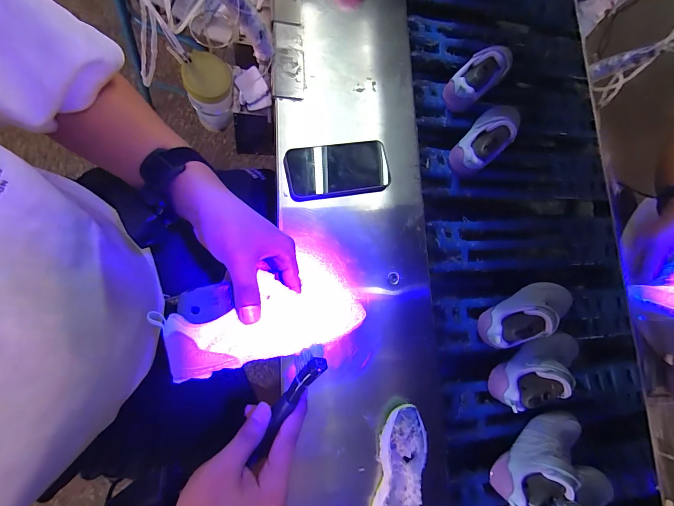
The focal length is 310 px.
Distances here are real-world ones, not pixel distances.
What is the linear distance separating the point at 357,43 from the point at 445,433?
68.6 centimetres

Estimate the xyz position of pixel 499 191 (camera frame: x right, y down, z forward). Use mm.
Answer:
(324, -122, 623)

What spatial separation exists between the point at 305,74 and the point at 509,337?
1.787 ft

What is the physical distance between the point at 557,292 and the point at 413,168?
344 millimetres

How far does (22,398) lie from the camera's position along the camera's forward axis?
23.6 centimetres

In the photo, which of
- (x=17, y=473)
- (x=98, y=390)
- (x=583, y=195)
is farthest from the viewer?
(x=583, y=195)

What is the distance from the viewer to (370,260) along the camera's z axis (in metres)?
0.51

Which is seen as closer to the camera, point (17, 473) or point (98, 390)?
point (17, 473)

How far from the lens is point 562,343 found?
1.882 ft

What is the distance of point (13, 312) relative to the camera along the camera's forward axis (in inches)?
9.09

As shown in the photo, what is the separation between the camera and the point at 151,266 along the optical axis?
17.97 inches

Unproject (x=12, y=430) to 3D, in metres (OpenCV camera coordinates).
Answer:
(-0.240, 0.131, 0.231)

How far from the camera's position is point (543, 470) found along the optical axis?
482mm

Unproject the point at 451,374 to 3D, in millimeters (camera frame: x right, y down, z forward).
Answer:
(197, 208, 538)

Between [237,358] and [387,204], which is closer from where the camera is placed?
[237,358]

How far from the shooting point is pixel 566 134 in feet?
2.25

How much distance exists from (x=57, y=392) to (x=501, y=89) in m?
0.82

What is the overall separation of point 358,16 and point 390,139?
0.844 feet

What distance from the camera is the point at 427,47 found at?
643 mm

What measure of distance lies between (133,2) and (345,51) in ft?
2.26

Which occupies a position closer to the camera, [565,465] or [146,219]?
[146,219]

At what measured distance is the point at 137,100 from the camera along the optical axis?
1.053 ft

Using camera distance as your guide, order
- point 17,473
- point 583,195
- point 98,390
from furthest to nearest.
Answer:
point 583,195 → point 98,390 → point 17,473
